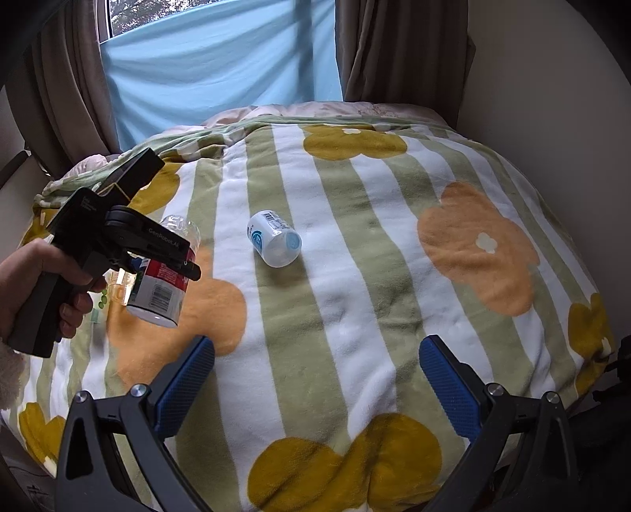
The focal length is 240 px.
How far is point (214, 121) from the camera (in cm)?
67.0
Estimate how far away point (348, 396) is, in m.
0.242
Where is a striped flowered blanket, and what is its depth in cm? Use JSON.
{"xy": [424, 233], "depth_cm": 37.0}
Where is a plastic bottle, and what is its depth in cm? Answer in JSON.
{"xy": [272, 237], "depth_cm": 31.1}
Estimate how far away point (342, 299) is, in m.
0.314
